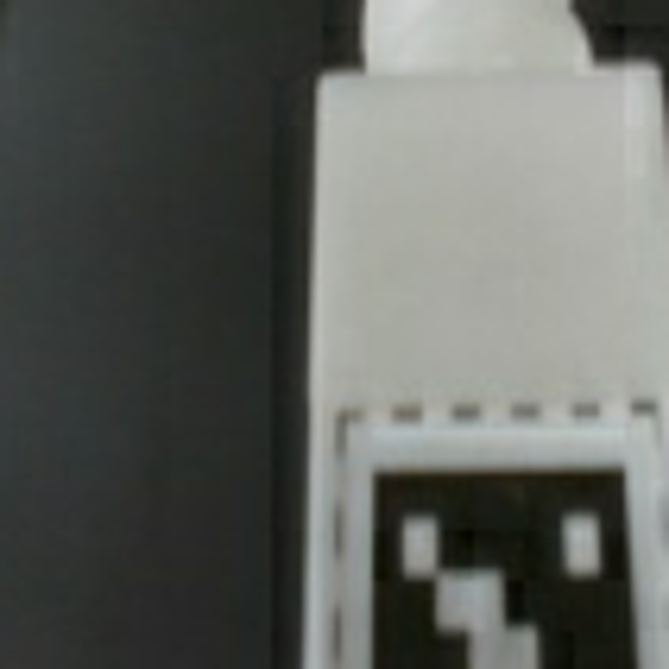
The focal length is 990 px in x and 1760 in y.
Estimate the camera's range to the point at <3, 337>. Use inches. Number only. 8.3
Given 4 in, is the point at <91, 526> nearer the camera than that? No
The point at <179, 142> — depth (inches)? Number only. 7.9
